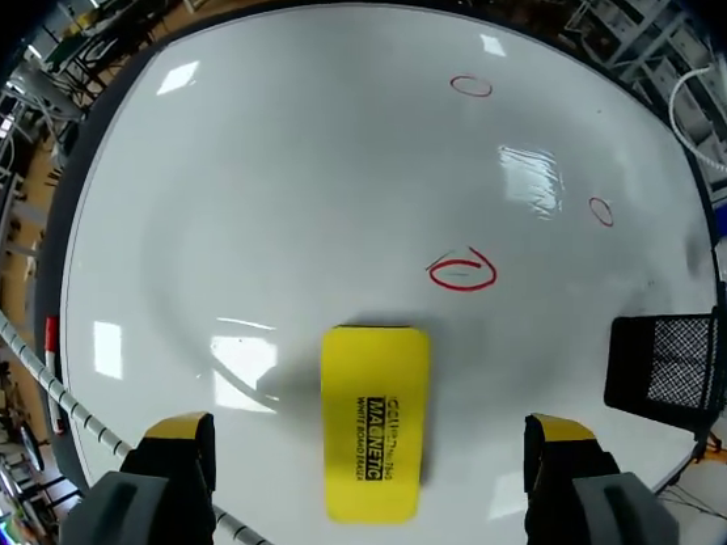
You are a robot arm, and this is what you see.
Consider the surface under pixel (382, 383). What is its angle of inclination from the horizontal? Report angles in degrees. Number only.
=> 1
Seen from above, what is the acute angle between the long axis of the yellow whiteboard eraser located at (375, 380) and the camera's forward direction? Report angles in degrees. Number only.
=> 2
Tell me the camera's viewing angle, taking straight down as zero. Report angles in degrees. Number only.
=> 10
